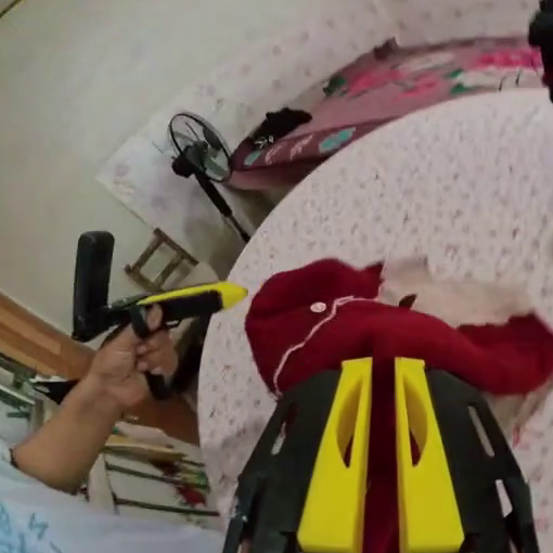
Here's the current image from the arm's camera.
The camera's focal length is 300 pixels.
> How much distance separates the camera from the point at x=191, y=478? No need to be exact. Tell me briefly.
The camera is 0.93 meters from the point at x=191, y=478.
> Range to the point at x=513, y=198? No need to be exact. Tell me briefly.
Close to 0.42 meters.
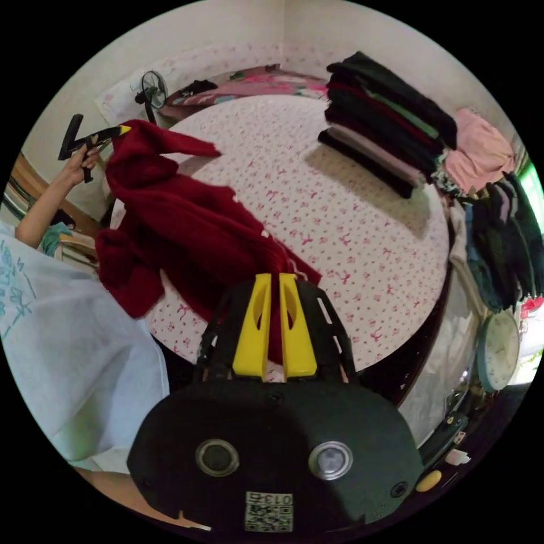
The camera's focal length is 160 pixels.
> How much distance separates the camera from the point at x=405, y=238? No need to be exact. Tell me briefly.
The camera is 0.35 meters from the point at x=405, y=238.
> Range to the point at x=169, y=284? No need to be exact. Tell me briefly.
Close to 0.32 meters.
